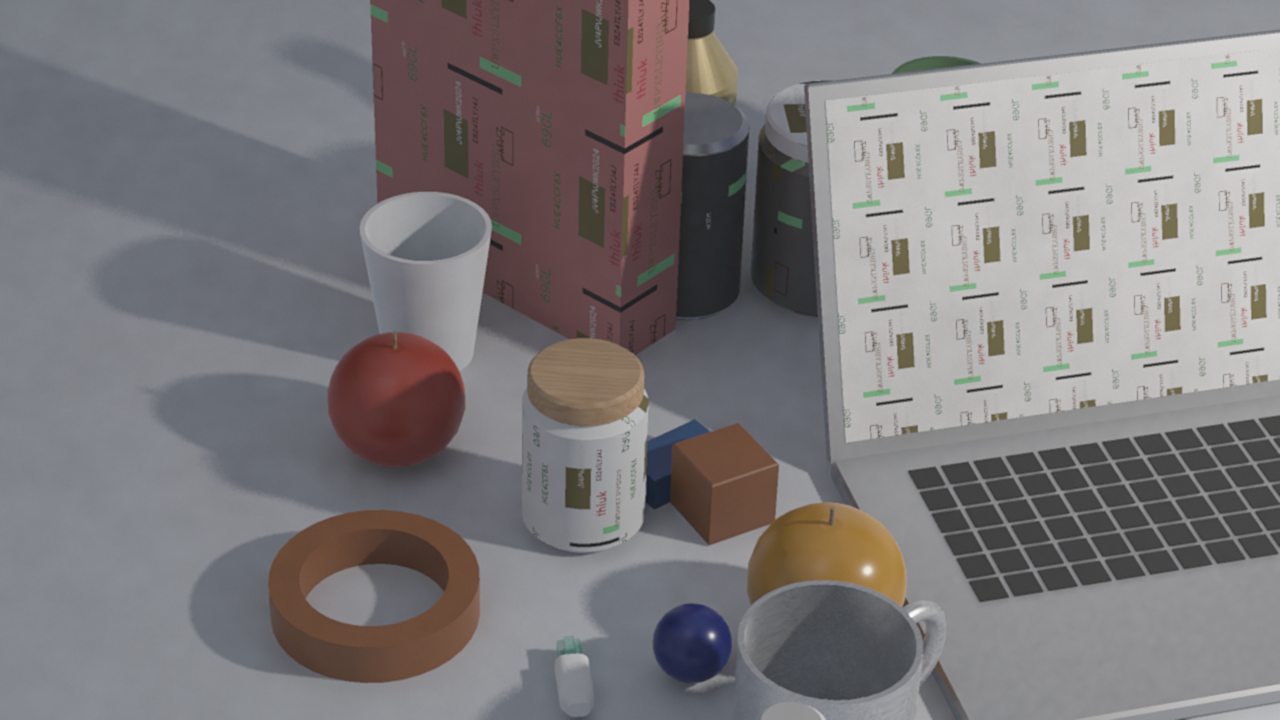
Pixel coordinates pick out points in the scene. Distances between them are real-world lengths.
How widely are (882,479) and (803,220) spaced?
0.181 metres

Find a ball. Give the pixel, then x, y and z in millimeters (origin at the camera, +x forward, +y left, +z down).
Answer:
(692, 643), at (1355, -26, 139)

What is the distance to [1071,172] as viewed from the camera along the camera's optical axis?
1508mm

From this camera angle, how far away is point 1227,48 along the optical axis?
1515mm

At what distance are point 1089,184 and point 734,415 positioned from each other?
0.237 m

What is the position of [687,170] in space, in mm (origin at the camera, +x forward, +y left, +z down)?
(1569, -27, -108)

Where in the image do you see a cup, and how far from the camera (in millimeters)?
(428, 267), 1524 millimeters

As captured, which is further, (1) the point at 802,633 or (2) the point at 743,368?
(2) the point at 743,368

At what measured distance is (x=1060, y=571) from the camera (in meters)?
1.438

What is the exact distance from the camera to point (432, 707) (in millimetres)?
1362

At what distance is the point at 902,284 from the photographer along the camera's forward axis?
1.497m

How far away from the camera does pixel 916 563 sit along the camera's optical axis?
1442 mm

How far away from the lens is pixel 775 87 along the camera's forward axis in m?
1.859

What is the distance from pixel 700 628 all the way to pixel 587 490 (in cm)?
11.1

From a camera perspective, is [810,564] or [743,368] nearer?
[810,564]

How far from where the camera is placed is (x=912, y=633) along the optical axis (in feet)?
4.247

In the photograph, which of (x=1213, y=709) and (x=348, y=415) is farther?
(x=348, y=415)

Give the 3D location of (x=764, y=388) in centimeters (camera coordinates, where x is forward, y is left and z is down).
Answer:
(158.3, -7.1, 1.6)

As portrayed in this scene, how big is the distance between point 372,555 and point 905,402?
11.99 inches
